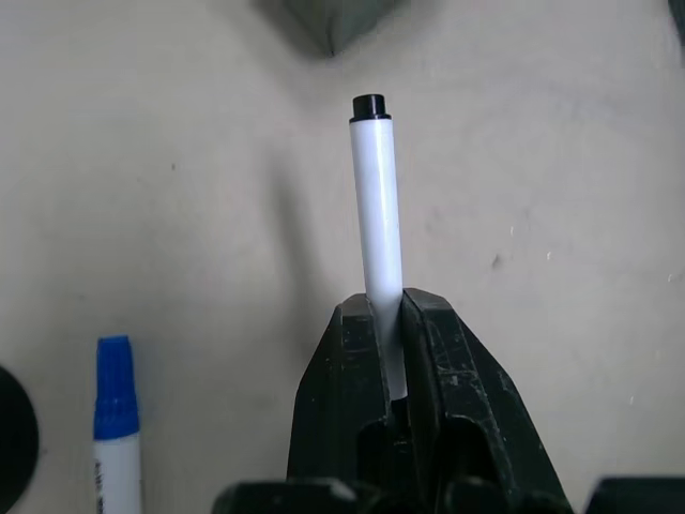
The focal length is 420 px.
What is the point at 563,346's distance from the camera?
0.135m

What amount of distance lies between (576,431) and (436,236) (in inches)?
3.00

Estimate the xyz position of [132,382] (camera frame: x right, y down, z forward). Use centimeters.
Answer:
(-6.8, 4.0, 13.5)

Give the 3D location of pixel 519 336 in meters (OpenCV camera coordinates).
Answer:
(0.057, 0.025, 0.135)

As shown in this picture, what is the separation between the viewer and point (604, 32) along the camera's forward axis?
0.464 ft

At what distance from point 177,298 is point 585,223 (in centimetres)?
13.6

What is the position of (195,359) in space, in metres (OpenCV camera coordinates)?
(-0.048, 0.033, 0.136)

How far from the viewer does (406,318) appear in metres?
0.087

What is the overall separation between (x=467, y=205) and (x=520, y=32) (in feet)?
0.204

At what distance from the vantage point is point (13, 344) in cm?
13.9

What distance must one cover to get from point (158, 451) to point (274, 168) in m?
0.099

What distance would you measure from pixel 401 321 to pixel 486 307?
0.056 metres

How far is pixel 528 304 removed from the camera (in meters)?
0.136

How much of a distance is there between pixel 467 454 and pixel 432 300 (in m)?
0.034

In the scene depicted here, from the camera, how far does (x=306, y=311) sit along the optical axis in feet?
0.450

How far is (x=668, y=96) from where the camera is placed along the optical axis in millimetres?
139

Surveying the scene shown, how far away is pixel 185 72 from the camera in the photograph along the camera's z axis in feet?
0.471

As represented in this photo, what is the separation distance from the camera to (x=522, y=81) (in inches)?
5.53
